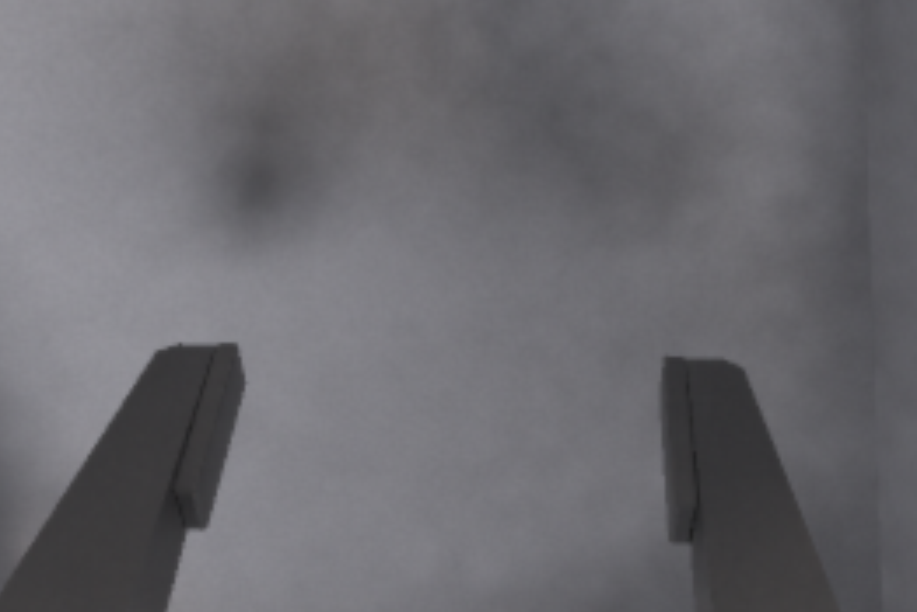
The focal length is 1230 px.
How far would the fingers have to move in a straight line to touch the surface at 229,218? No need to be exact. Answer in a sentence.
The distance from the fingertips to the surface at 229,218 is 3 cm.
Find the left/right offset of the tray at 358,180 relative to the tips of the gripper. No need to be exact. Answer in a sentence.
Seen from the wrist camera, the tray is offset from the fingertips by 1 cm to the left.
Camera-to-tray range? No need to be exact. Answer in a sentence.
From the viewpoint of this photo, the tray is 14 cm away.
